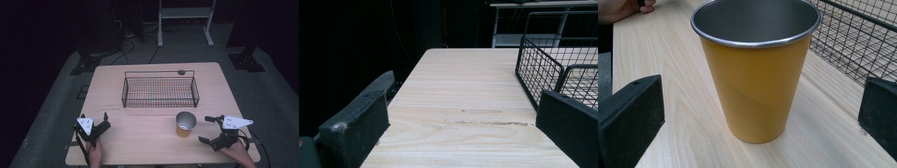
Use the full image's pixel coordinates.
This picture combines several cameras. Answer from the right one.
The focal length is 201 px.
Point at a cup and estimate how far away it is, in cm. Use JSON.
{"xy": [756, 66], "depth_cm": 11.7}
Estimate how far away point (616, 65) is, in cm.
29.0
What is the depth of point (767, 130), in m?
0.168
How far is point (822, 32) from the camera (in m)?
0.331
